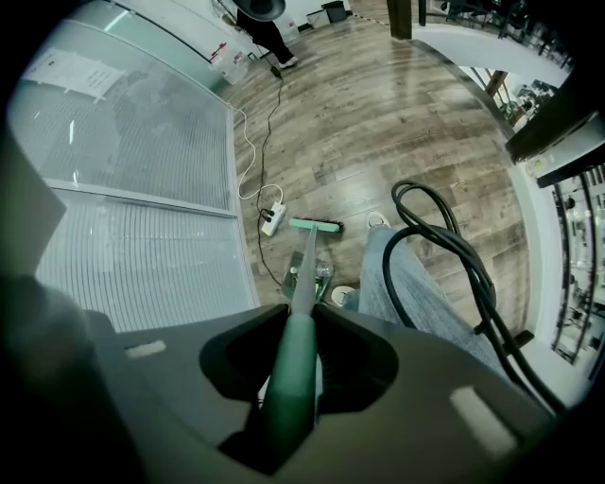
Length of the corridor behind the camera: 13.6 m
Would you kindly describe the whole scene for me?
A gripper holds a green and grey handle leading down to a broom head on a wood-look floor, beside a frosted glass partition. A white power strip with cables lies on the floor, and black cables loop over a person's jeans on the right. Another person in dark trousers stands at the top, and a railing and an opening to an area below can be seen on the right.

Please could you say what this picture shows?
It shows a wide-angle view from a gripper holding a broom over a wood-look floor, next to a frosted glass partition.

distance from camera to the point at (264,173) (millimeters)? Tell me briefly.
It's about 965 millimetres away.

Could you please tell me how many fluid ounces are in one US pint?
There are 16 US fluid ounces in one US pint.

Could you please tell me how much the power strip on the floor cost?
The photo can't show its price.

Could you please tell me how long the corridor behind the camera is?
13.6 m

